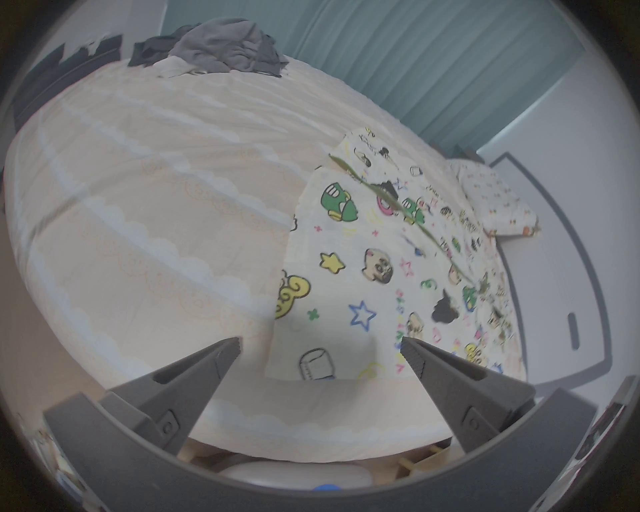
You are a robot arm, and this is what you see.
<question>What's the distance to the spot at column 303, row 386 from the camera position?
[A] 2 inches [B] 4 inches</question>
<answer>[B]</answer>
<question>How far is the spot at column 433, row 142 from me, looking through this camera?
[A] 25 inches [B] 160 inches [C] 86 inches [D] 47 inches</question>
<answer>[D]</answer>
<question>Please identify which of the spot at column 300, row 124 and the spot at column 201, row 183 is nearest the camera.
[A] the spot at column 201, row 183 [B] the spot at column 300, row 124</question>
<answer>[A]</answer>
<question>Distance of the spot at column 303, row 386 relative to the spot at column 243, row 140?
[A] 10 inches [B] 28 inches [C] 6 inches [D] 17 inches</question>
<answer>[A]</answer>
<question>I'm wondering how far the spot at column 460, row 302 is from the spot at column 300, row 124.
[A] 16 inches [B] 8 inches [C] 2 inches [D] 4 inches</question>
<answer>[A]</answer>
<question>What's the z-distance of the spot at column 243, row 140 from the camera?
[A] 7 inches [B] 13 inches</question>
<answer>[A]</answer>
